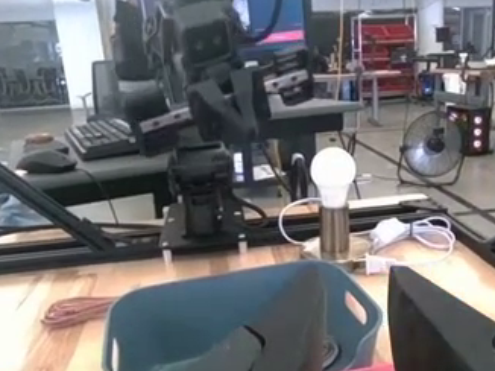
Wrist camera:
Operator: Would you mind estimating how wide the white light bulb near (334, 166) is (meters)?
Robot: ~0.053 meters
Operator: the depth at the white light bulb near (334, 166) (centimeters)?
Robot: ~61.3 centimeters
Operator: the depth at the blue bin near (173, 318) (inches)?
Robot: ~17.7 inches
